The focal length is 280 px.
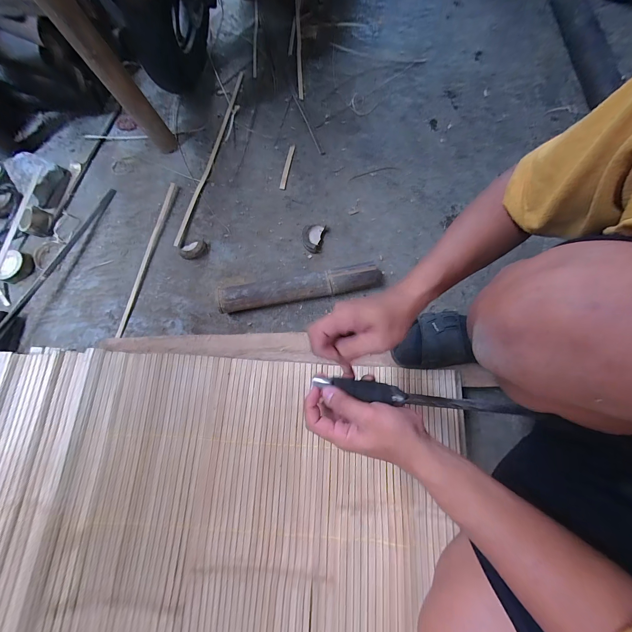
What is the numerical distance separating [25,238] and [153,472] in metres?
0.697

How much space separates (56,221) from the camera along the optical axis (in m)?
0.756

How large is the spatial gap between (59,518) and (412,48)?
154.5 cm

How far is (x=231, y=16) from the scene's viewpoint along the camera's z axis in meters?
0.973

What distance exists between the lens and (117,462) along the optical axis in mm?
563

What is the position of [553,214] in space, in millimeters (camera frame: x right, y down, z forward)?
(254, -109, 303)

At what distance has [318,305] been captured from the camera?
27.52 inches

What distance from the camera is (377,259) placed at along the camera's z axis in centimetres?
72.9

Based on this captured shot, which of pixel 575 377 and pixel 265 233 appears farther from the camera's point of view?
pixel 265 233

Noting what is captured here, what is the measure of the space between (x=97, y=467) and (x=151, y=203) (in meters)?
0.643

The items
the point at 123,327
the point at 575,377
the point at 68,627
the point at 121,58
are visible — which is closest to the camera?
the point at 575,377

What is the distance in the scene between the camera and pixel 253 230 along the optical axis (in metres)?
0.746

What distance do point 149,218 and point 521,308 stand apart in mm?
861

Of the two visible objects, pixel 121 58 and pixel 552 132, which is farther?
pixel 121 58

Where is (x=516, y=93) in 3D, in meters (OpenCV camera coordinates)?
(0.613, -0.681, 0.868)

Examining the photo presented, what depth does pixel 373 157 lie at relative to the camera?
31.59 inches

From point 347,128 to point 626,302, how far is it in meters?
0.881

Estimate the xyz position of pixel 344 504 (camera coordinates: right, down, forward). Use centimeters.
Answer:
(5.6, 36.3, 54.7)

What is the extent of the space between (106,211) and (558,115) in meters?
1.315

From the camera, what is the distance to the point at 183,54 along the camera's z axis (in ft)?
2.616

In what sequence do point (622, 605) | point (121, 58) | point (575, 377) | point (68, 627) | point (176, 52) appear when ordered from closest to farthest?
point (575, 377)
point (622, 605)
point (68, 627)
point (176, 52)
point (121, 58)

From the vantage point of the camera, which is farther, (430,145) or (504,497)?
(430,145)

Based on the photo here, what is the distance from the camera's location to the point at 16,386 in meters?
0.606
